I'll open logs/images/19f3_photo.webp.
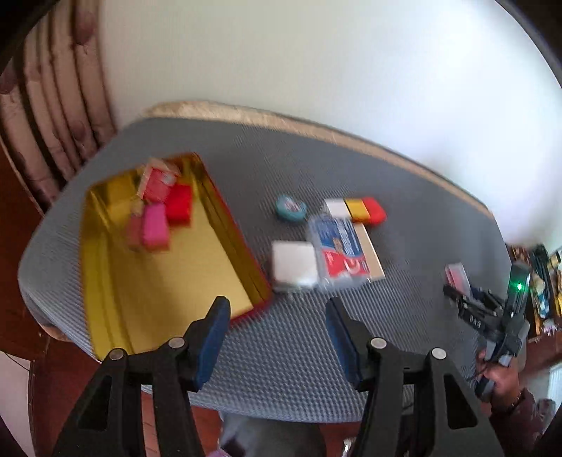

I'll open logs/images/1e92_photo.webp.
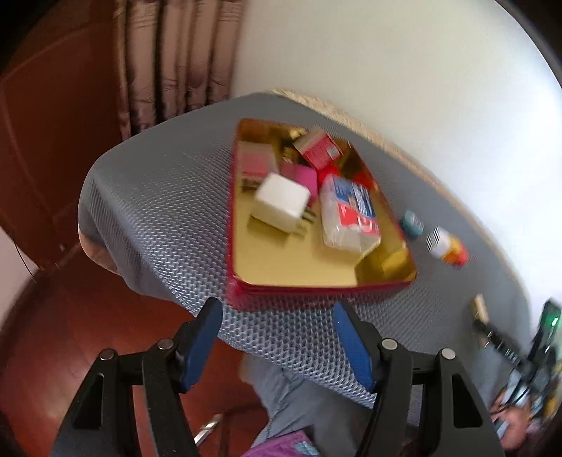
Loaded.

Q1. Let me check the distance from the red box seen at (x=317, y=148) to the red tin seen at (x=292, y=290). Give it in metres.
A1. Going straight from the red box seen at (x=317, y=148) to the red tin seen at (x=292, y=290) covers 0.192 m.

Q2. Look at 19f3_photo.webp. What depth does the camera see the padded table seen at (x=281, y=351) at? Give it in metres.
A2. In camera coordinates, the padded table seen at (x=281, y=351) has a depth of 0.199 m.

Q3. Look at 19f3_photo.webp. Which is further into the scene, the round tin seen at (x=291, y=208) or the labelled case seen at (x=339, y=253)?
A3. Looking at the round tin seen at (x=291, y=208) and the labelled case seen at (x=339, y=253), the one further back is the round tin.

